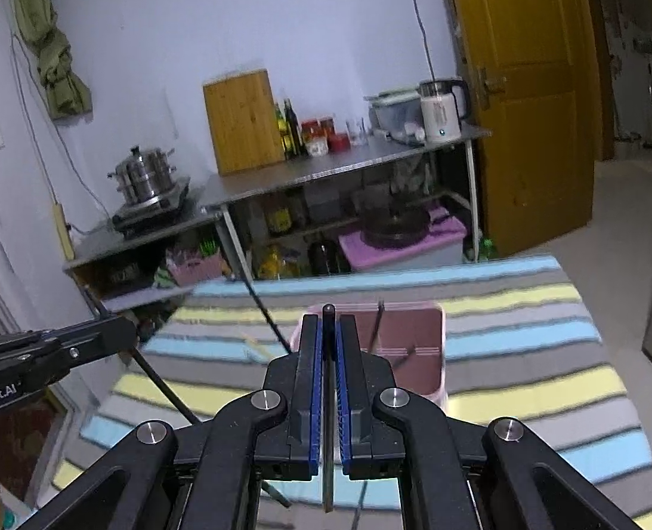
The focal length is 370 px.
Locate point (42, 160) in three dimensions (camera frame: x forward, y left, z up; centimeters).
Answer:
(118.8, 122.5, 41.8)

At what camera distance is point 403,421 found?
7.4 cm

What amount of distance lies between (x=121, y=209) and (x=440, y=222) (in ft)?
4.47

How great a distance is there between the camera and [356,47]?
1511 millimetres

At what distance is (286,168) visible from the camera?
1.49 metres

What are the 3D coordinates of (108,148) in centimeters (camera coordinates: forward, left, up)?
(151.2, 107.5, 55.2)

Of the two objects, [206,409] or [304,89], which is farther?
[304,89]

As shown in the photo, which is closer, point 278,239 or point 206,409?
point 206,409

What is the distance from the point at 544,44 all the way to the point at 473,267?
1.45m

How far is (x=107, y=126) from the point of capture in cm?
146.8

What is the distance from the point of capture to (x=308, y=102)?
1597 mm

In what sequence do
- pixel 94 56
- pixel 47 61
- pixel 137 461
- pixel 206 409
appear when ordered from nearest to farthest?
pixel 137 461
pixel 206 409
pixel 47 61
pixel 94 56

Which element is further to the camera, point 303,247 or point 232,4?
point 303,247

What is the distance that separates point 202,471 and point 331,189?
65.82 inches

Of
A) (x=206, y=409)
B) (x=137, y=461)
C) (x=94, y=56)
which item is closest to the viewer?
(x=137, y=461)

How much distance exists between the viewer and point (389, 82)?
5.286 ft

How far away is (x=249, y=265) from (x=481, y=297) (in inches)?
45.60

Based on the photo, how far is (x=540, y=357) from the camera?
0.41m

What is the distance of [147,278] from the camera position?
57.68 inches

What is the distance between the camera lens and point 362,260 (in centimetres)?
151.8

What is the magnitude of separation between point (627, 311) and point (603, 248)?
543 millimetres

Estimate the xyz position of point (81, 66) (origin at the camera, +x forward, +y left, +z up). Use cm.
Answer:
(130.1, 120.2, 93.7)

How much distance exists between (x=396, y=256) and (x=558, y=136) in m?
1.08
